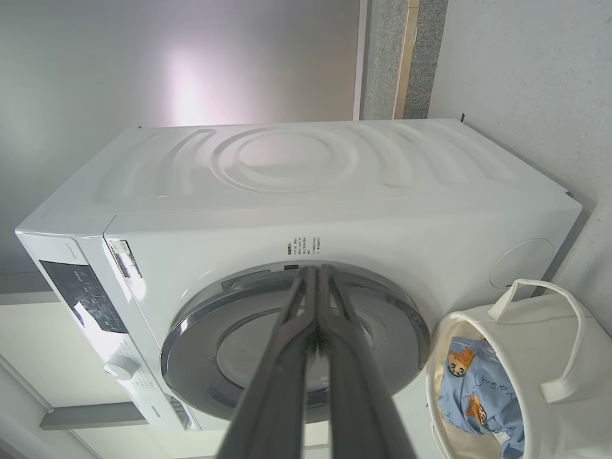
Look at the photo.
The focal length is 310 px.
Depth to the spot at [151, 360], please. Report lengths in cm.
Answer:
58.6 cm
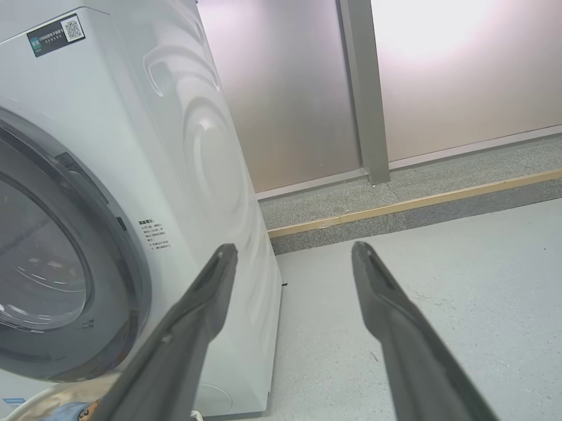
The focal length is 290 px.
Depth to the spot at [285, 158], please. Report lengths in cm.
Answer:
139.1 cm
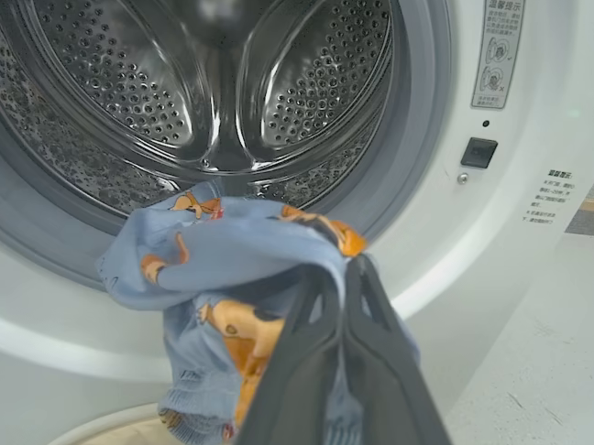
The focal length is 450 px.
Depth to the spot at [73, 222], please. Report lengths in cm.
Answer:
36.7 cm
